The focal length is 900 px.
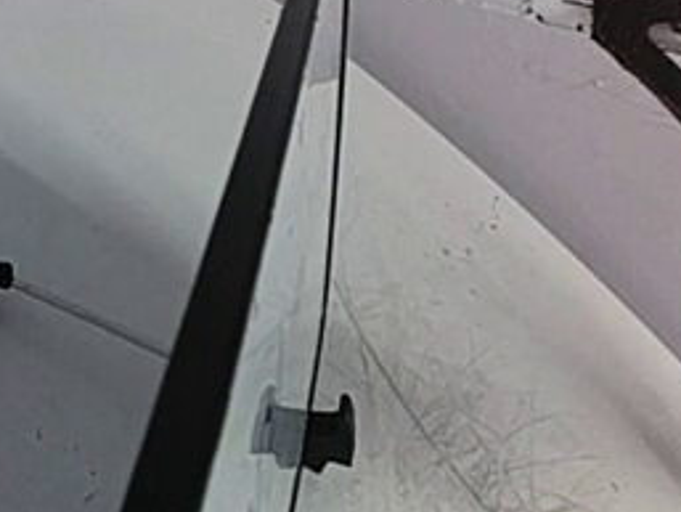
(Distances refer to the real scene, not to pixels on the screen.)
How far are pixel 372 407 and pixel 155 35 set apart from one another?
0.977ft

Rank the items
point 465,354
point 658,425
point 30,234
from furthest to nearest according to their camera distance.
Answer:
1. point 658,425
2. point 465,354
3. point 30,234

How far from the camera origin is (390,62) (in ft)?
2.513

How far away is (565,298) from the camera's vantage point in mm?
658

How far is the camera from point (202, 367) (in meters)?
0.085

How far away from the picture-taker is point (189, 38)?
0.608m

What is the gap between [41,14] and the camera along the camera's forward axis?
0.523m

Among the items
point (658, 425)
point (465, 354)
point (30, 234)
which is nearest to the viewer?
point (30, 234)

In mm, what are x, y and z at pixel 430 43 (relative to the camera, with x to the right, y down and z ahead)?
(79, -177, 746)

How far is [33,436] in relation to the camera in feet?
1.010

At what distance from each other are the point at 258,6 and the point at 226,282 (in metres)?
0.654

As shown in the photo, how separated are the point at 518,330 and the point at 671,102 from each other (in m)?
0.328

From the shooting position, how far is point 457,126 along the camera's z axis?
0.760 m

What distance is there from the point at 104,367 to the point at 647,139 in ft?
1.681

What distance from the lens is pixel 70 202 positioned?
412 mm

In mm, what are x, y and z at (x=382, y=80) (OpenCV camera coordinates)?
(39, -150, 775)

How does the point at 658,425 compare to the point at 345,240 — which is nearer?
the point at 345,240

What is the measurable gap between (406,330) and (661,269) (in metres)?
0.329

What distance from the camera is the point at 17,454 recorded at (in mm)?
298

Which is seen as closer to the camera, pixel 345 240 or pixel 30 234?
pixel 30 234

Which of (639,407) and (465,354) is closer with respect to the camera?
(465,354)

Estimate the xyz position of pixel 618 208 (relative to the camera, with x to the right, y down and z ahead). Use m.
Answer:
(0.231, -0.042, 0.728)

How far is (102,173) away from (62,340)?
4.80 inches
